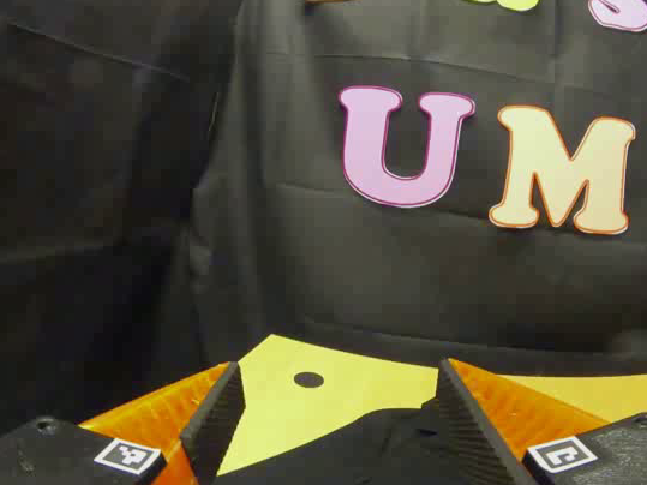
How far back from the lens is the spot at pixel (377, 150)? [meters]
0.824 meters
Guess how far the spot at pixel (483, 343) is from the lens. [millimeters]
816 millimeters
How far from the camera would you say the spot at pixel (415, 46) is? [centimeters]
75.9 centimeters
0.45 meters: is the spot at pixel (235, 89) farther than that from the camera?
yes
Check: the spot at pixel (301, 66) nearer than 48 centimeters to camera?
no
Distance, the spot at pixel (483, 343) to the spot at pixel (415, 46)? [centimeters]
81.5 centimeters
